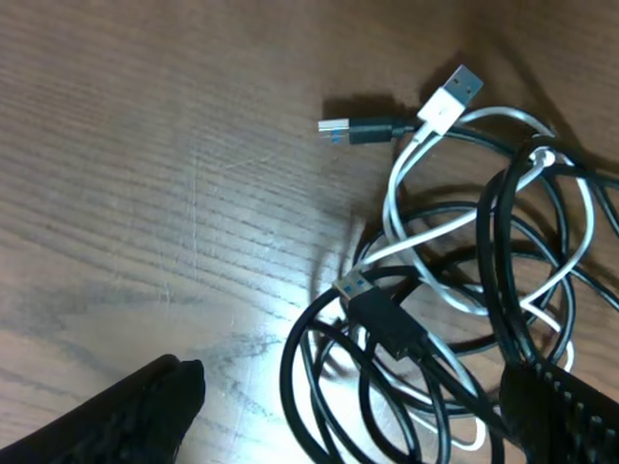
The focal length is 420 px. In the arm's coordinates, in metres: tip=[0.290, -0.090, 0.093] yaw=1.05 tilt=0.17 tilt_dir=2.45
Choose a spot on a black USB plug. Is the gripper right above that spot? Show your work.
Black USB plug: at (395, 329)
Going straight down, the gripper lands at: (346, 269)
Gap right in the image ≈ 0.016 m
Gap up in the image ≈ -0.014 m
Image right, in the arm's axes = (cos(yaw), sin(yaw)) = (cos(1.05), sin(1.05)) = (0.498, 0.867)
Image up, in the arm's axes = (-sin(yaw), cos(yaw)) = (-0.867, 0.498)
Move = gap right · image right + gap up · image up = 0.016 · (0.498, 0.867) + (-0.014) · (-0.867, 0.498) = (0.020, 0.007) m
Goal = tip + move = (0.290, -0.090) + (0.020, 0.007) = (0.310, -0.083) m
Length of the move = √(0.020² + 0.007²) = 0.021 m
Lined up (within 0.02 m)? 0.021 ≥ 0.02, so no
